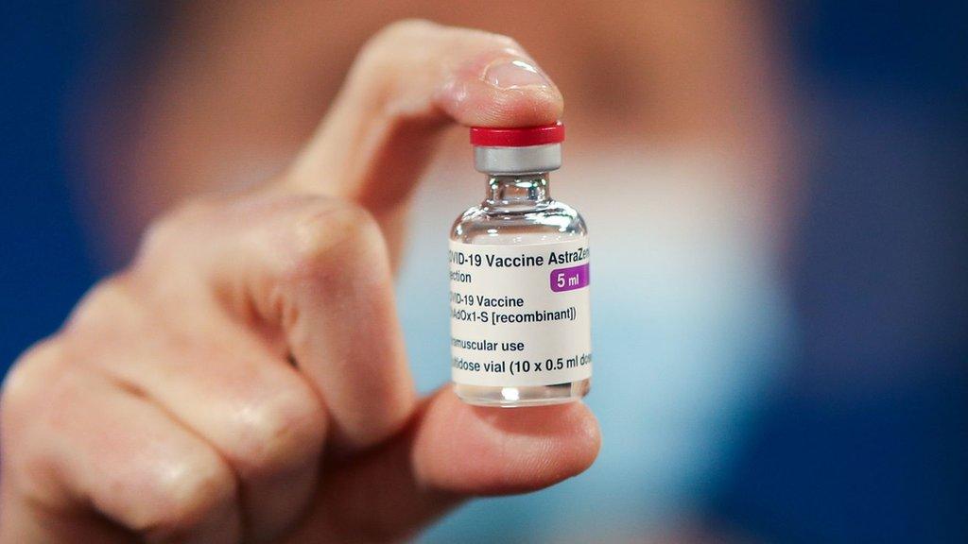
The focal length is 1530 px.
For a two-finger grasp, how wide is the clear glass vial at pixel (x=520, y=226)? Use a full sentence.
To fit around the clear glass vial at pixel (x=520, y=226), the fingers should spread 2.0 cm.
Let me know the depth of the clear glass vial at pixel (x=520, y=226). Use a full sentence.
From where the picture was taken, the clear glass vial at pixel (x=520, y=226) is about 22.3 cm away.
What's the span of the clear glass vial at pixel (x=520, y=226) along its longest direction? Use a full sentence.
The actual length of the clear glass vial at pixel (x=520, y=226) is close to 4.0 cm.
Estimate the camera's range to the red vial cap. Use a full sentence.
The red vial cap lies at roughly 21.5 cm from the camera.
